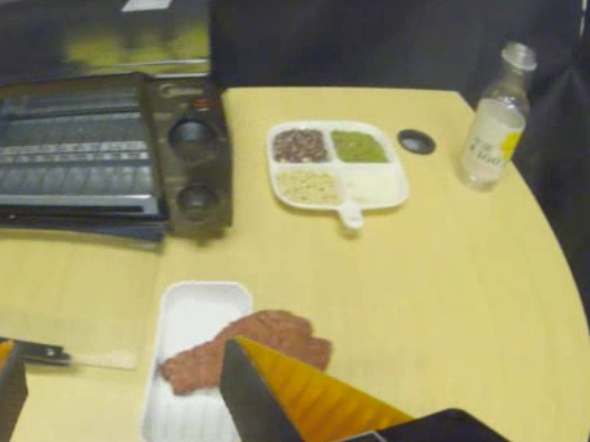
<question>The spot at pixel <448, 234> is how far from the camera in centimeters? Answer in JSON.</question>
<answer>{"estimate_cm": 45}</answer>
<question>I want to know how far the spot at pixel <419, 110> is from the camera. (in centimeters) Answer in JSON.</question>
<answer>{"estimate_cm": 62}</answer>
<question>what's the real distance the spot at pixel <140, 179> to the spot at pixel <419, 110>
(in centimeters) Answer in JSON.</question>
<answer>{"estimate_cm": 45}</answer>
